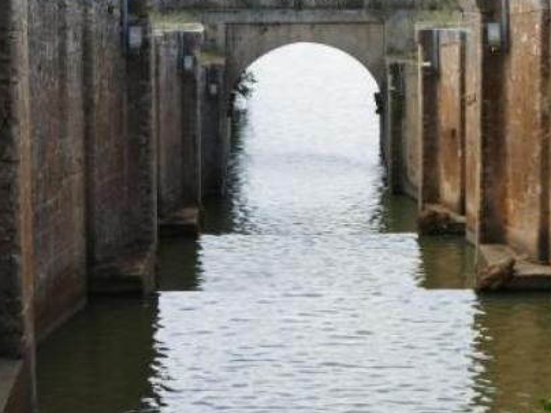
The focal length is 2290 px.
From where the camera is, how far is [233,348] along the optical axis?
61.9ft

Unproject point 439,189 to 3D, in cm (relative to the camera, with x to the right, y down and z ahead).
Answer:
(220, -23, 3076)

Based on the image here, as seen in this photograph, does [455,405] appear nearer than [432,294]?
Yes

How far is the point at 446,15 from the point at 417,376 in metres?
17.6

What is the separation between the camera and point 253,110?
4989 centimetres

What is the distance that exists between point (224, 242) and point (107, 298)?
7188 millimetres

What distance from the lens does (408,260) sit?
2689 centimetres

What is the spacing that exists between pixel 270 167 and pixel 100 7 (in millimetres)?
17181

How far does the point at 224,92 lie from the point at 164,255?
31.1ft

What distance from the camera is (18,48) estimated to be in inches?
557

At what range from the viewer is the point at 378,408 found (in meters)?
16.6

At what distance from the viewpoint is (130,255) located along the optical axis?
23420mm

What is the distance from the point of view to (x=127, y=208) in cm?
2435

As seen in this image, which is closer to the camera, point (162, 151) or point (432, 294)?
point (432, 294)

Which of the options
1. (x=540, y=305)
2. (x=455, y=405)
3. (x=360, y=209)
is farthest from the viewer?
(x=360, y=209)

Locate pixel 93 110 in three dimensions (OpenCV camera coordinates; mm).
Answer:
(-1767, -937, 22281)

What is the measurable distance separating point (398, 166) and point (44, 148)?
16.3m

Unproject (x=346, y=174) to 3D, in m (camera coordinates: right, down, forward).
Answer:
(1.21, -0.54, 38.91)

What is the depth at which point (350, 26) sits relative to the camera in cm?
3717

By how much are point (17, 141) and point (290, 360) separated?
16.2 feet

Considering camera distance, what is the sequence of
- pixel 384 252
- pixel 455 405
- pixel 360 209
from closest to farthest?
1. pixel 455 405
2. pixel 384 252
3. pixel 360 209

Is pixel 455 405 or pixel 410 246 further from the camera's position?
pixel 410 246

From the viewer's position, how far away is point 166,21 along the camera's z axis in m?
34.9
